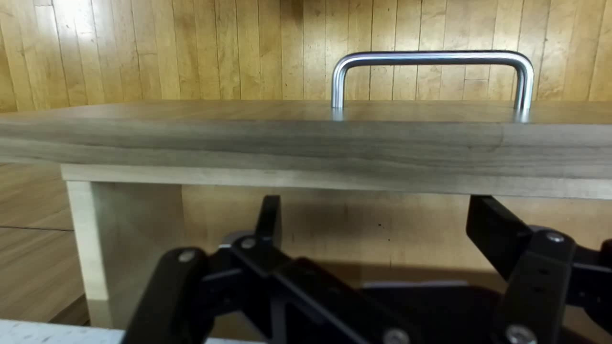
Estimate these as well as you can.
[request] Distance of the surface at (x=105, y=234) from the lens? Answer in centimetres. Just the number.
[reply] 18.3
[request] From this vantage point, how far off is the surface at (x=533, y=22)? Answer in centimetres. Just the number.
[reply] 81.3
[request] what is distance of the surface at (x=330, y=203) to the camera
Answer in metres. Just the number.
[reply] 0.260
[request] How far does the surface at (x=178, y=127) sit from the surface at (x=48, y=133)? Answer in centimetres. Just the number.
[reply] 5.9
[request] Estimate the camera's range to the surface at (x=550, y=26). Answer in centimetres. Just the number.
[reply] 81.0
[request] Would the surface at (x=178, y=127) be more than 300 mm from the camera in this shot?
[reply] No
